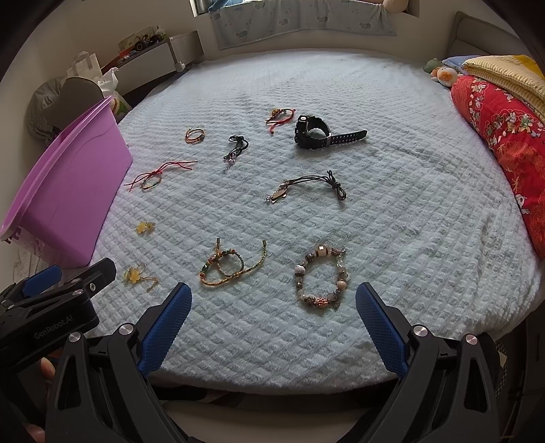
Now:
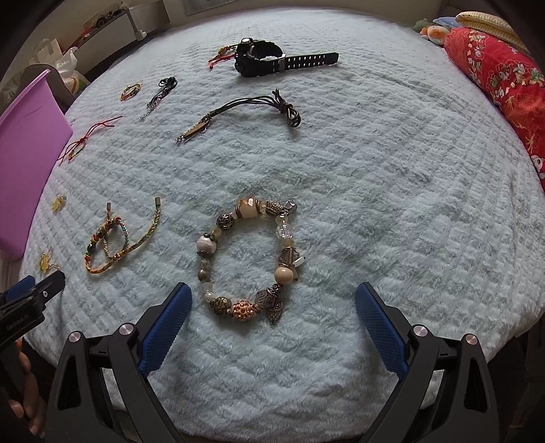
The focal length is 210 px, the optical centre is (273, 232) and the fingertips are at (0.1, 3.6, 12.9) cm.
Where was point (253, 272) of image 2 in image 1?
[325, 284]
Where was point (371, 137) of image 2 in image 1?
[385, 207]
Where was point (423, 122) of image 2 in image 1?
[421, 190]
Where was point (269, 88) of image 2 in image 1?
[321, 164]
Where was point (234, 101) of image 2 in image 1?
[303, 177]
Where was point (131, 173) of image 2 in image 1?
[231, 218]
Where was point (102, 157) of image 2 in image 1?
[192, 197]
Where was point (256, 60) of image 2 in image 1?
[311, 138]
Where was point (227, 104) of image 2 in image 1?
[298, 178]
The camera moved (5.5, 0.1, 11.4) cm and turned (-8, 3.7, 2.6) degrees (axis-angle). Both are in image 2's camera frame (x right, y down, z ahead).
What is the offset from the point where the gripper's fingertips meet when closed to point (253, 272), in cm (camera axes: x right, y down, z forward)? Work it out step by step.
Same point in image 1: (325, 284)
Lens distortion: too large to triangulate
Depth ≈ 11.4 cm
Right of the camera = (x - centre x) × depth / focal length = (253 - 273) × 11.4 / 210 = -1.1 cm
Down from the camera = (y - centre y) × depth / focal length = (272 - 232) × 11.4 / 210 = 2.2 cm
Offset = (right, down, depth) - fingertips = (-1.1, 2.2, 11.4) - (0.1, 3.6, 12.9) = (-1.2, -1.4, -1.5) cm
Would the fingertips close on that exact spot? no
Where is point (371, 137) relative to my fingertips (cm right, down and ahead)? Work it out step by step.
Same point in image 1: (385, 207)
Lens distortion: too large to triangulate
Depth ≈ 14.7 cm
Right of the camera ≈ 8.1 cm
Down from the camera ≈ -7.9 cm
Offset = (right, down, depth) - fingertips = (8.1, -7.9, 14.7) - (0.1, 3.6, 12.9) = (8.0, -11.5, 1.8) cm
Would the fingertips close on that exact spot? no
